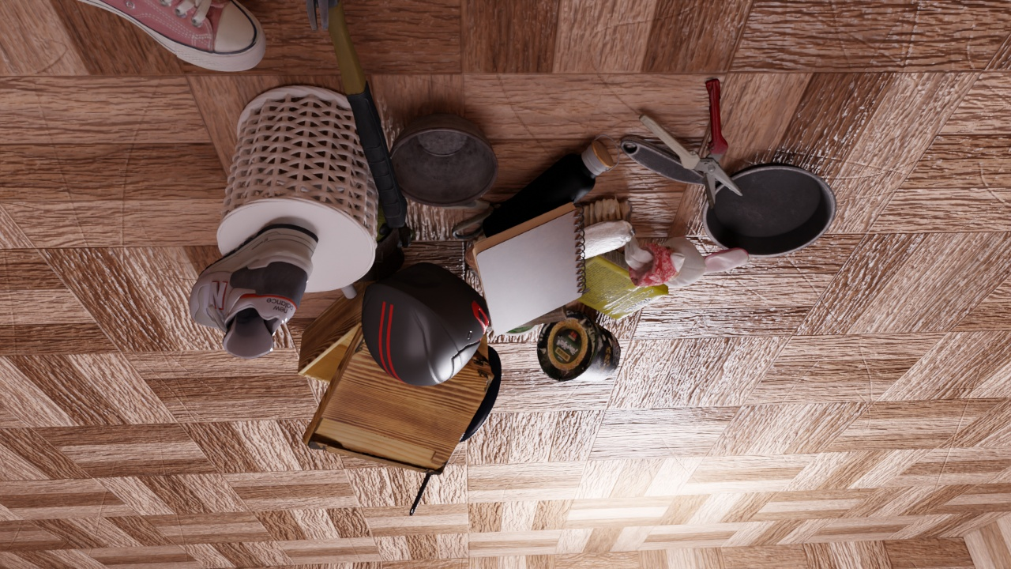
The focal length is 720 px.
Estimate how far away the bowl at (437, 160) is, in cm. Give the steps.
Edges: (391, 160), (496, 160)
True size parallel to the image plane ≈ 13.9 cm
Apparent size = 496 - 391 = 105 px
Distance from the camera = focal length · true size / apparent size = 720 · 13.9 / 105 = 95.3 cm
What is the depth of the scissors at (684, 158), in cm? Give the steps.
Edges: (715, 78), (739, 196)
True size parallel to the image plane ≈ 16.2 cm
Apparent size = √((739 - 715)² + (196 - 78)²) = 120 px
Distance from the camera = focal length · true size / apparent size = 720 · 16.2 / 120 = 97.2 cm
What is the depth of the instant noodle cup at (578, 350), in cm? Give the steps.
Edges: (536, 348), (620, 348)
True size parallel to the image plane ≈ 15.8 cm
Apparent size = 620 - 536 = 84 px
Distance from the camera = focal length · true size / apparent size = 720 · 15.8 / 84 = 135.4 cm
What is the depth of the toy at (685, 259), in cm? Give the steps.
Edges: (624, 258), (748, 258)
True size parallel to the image plane ≈ 19.4 cm
Apparent size = 748 - 624 = 124 px
Distance from the camera = focal length · true size / apparent size = 720 · 19.4 / 124 = 112.6 cm
